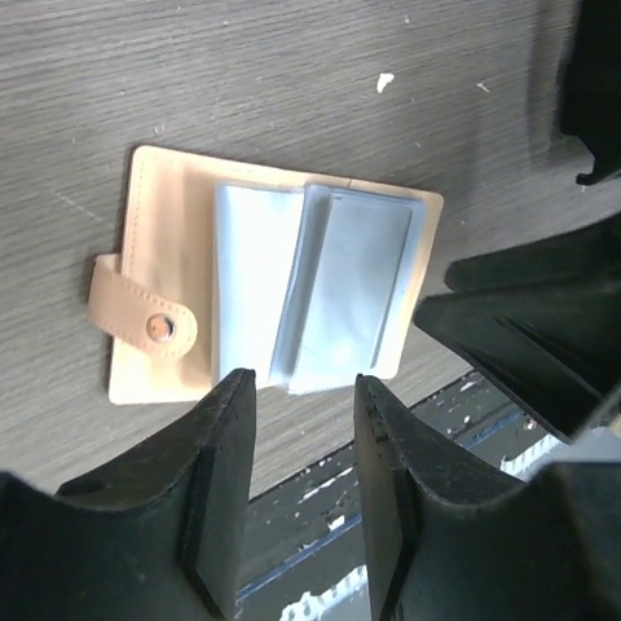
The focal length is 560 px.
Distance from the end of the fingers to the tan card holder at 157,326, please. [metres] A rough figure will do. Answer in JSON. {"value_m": 0.07}
